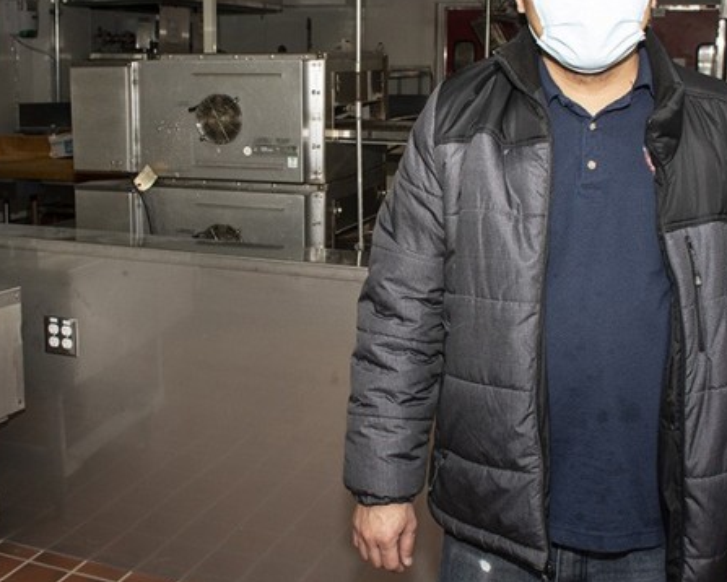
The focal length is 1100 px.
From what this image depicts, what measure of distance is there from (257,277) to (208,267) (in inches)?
5.6

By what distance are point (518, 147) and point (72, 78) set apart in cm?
216

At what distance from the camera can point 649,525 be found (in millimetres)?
1454

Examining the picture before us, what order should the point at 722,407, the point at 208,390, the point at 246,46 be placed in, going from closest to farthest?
the point at 722,407 < the point at 208,390 < the point at 246,46

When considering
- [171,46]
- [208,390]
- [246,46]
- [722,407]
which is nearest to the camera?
[722,407]

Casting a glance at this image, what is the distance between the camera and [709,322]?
1.39 meters

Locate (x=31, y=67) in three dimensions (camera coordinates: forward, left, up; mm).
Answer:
(7411, 2281, 1537)

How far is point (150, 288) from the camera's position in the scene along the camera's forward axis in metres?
2.77

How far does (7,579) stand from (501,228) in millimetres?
1998

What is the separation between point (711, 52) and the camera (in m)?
3.99

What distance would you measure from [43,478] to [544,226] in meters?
2.05

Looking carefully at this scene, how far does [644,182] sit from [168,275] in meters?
1.58

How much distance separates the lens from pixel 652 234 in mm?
1402

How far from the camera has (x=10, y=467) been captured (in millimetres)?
3060

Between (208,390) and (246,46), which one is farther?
(246,46)

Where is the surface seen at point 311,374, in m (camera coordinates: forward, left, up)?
(2.61, 0.12, -0.20)

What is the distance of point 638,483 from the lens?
1447mm

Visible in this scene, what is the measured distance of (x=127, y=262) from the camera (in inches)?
109

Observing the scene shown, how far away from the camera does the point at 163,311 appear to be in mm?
2767

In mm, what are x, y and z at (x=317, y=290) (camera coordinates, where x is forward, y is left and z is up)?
(2566, 107, 2)

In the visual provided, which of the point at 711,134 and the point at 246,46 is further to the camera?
the point at 246,46

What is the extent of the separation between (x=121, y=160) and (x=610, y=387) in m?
2.11

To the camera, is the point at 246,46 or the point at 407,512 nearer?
the point at 407,512
